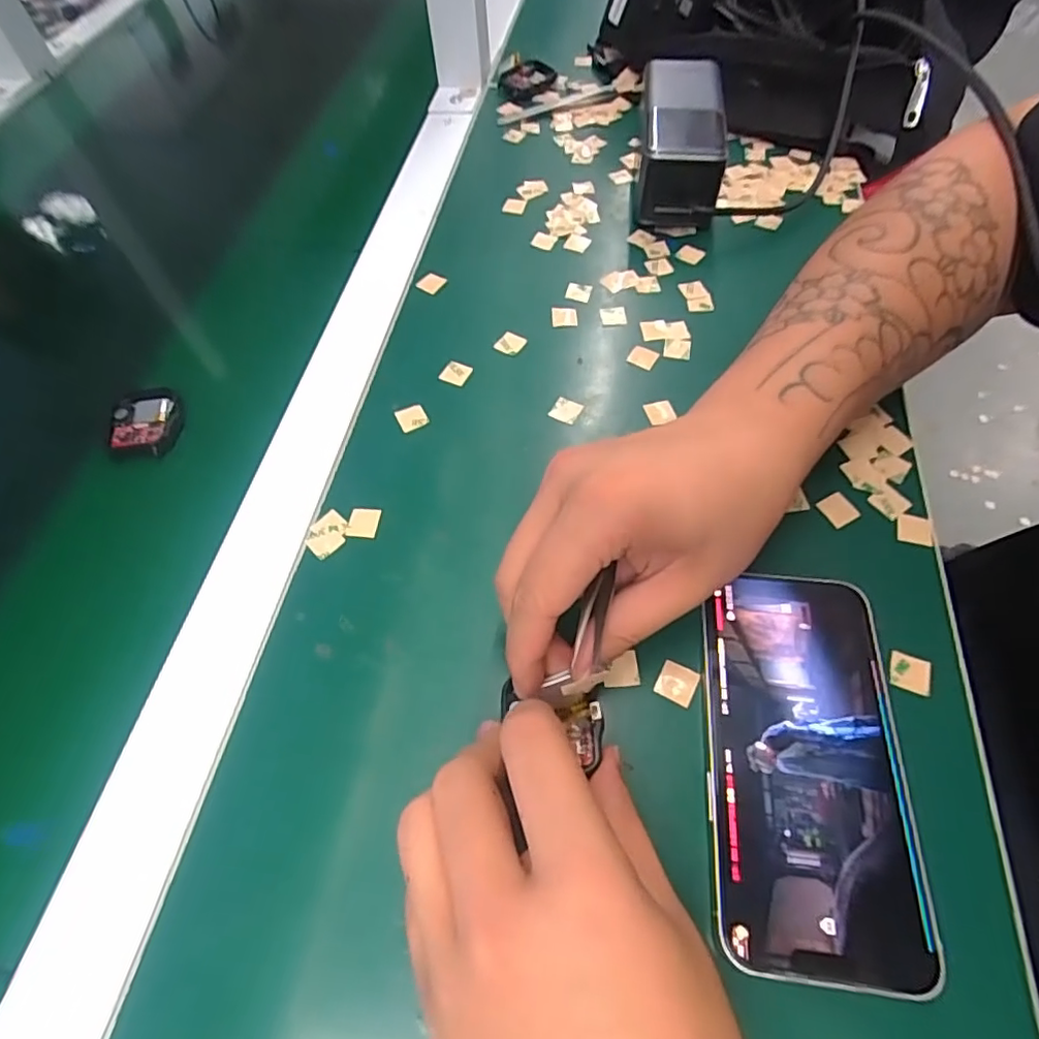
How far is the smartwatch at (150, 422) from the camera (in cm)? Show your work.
Edges: (109, 424), (183, 424)
Actual span across the line of sight ≈ 4.2 cm
Span in pixels = 183 - 109 = 74 px
Focal length ≈ 590 px
Depth = focal length × actual span / span in pixels = 590 × 4.2 / 74 = 33.5 cm
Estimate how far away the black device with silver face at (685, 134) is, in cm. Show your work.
Edges: (689, 59), (672, 230)
Actual span across the line of sight ≈ 12.1 cm
Span in pixels = √((689 - 672)² + (230 - 59)²) = 172 px
Depth = focal length × actual span / span in pixels = 590 × 12.1 / 172 = 41.5 cm
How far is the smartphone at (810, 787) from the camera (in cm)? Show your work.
Edges: (757, 576), (839, 988)
Actual span across the line of sight ≈ 16.3 cm
Span in pixels = √((839 - 757)² + (988 - 576)²) = 420 px
Depth = focal length × actual span / span in pixels = 590 × 16.3 / 420 = 22.9 cm
